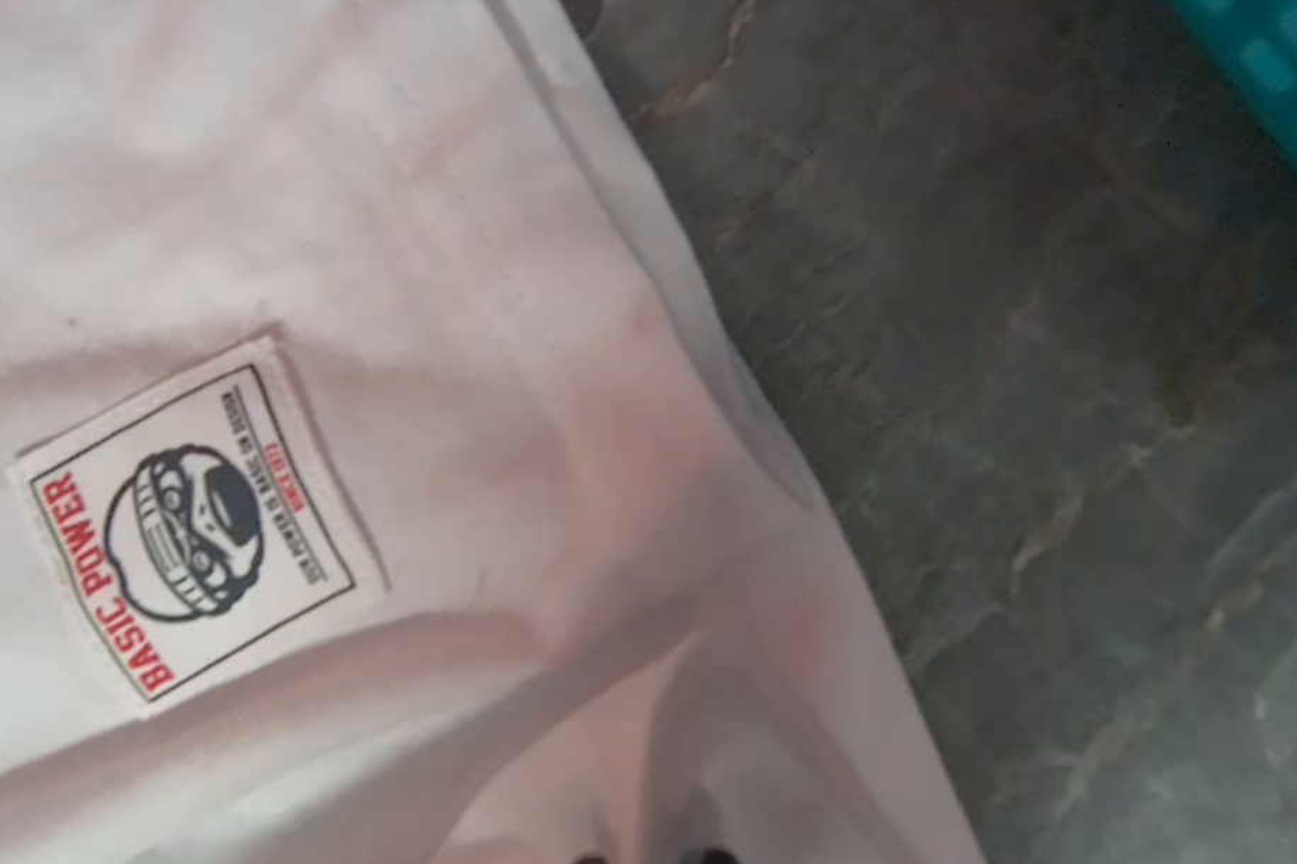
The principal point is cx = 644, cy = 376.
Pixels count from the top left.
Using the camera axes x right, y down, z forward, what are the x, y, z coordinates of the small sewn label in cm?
-6.1, 1.7, 12.9
